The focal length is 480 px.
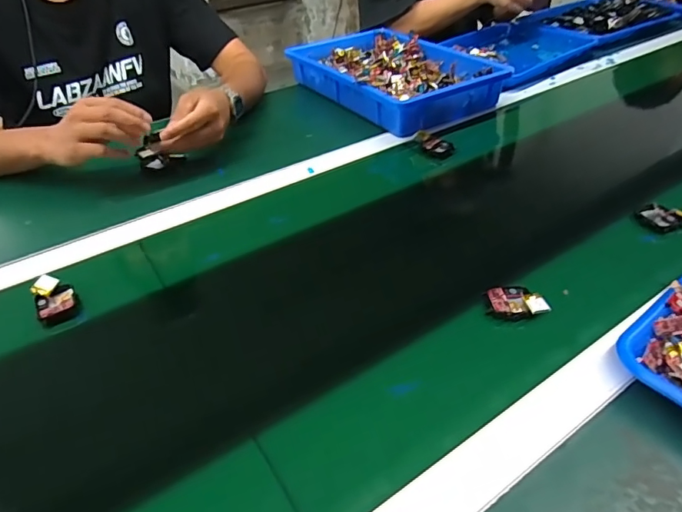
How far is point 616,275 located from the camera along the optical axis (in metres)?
0.500

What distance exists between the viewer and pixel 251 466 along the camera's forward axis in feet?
1.163

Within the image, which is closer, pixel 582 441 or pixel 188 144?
pixel 582 441

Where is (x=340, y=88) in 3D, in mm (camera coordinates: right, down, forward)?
(-1, -288, 811)

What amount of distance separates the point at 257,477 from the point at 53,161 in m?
0.505

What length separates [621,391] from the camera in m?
0.381

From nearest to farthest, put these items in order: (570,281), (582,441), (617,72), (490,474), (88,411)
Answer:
(582,441) → (490,474) → (570,281) → (88,411) → (617,72)

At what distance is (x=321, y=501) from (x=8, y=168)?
622 mm

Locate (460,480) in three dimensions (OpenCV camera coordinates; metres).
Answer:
(0.102, 0.192, 0.412)

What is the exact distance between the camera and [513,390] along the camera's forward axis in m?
0.383

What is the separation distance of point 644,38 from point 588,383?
3.310 feet

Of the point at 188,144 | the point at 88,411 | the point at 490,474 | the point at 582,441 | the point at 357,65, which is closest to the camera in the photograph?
the point at 582,441

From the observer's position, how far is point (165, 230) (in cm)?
57.3

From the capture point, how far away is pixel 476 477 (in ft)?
1.327

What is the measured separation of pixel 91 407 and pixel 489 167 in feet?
3.796

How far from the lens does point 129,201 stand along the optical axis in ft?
2.116

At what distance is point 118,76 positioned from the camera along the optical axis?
85.5 centimetres

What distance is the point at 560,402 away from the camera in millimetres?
418

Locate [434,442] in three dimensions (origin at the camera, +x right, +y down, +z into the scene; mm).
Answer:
(69, 139, 358)

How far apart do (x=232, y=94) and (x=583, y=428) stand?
2.009 ft

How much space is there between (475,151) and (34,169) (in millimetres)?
624

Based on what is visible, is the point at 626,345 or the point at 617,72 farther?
the point at 617,72

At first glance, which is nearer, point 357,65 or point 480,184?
point 357,65
